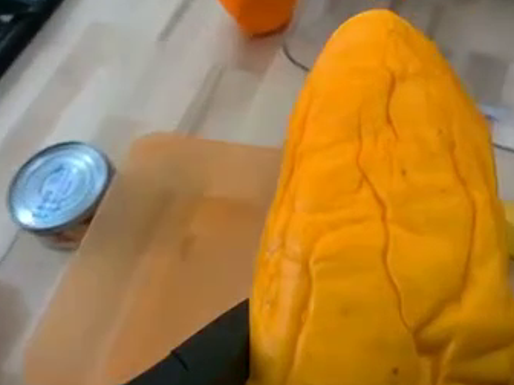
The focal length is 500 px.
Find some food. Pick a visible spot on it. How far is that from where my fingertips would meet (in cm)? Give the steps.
Where the fingertips would meet: at (375, 309), depth ≈ 11.0 cm
Food: at (389, 333), depth ≈ 7.1 cm
Ahead = object depth - fingertip depth = 7.1 - 11.0 = -3.9 cm
Right of the fingertips ≈ -0.2 cm
Down from the fingertips ≈ -0.3 cm
Straight-line distance = √(ahead² + right² + down²) = √((-3.9)² + (-0.2)² + (-0.3)²) = 3.9 cm
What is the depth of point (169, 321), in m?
0.36
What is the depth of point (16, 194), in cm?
38.7
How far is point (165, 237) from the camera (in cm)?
38.9
